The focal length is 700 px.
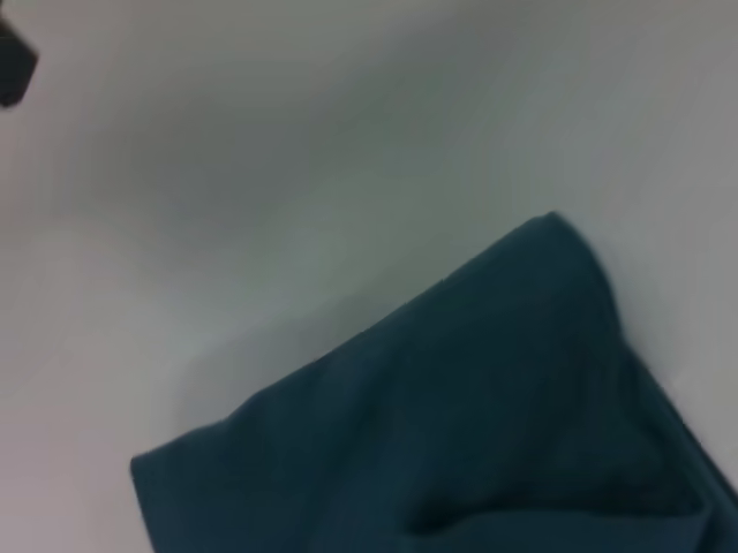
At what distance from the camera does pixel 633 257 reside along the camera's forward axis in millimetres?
324

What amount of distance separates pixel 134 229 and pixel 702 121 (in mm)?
281

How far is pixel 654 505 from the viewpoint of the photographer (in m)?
0.29

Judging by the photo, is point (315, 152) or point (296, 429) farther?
point (315, 152)

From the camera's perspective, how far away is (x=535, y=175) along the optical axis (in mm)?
339

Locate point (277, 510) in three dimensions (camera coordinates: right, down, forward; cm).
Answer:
(-3.7, 8.8, 26.7)

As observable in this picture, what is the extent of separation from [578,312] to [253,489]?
0.487 feet

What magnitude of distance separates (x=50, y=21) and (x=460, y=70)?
222 millimetres

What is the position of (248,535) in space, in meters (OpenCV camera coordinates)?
(-0.048, 0.097, 0.265)

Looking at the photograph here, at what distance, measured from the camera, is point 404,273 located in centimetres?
32.9

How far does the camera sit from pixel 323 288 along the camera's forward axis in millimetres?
329

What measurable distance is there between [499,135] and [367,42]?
8.6 cm

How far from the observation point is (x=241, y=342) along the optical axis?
324 mm

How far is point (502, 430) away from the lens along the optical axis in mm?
276

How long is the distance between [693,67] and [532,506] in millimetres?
229

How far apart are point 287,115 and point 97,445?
0.18m

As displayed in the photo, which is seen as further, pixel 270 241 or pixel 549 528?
pixel 270 241

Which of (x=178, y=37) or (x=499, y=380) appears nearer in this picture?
(x=499, y=380)

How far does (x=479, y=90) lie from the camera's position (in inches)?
13.89

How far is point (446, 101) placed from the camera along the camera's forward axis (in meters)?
0.35

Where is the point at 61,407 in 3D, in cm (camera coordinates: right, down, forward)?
(-14.2, 5.9, 32.0)
